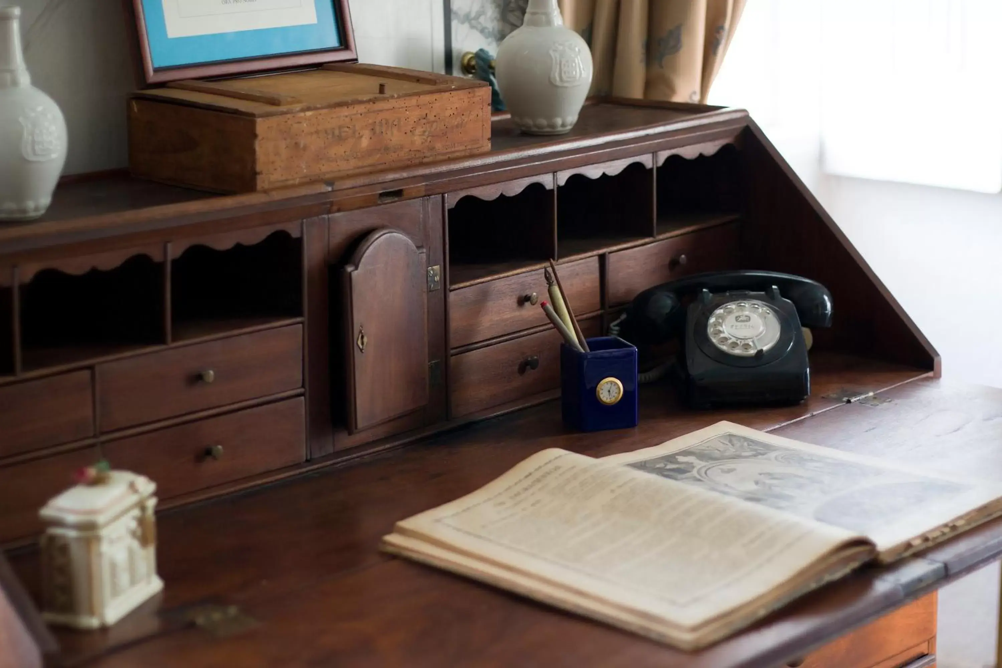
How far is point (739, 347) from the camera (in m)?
2.71
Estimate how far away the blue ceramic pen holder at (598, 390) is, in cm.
257.9
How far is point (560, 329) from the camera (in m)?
2.59
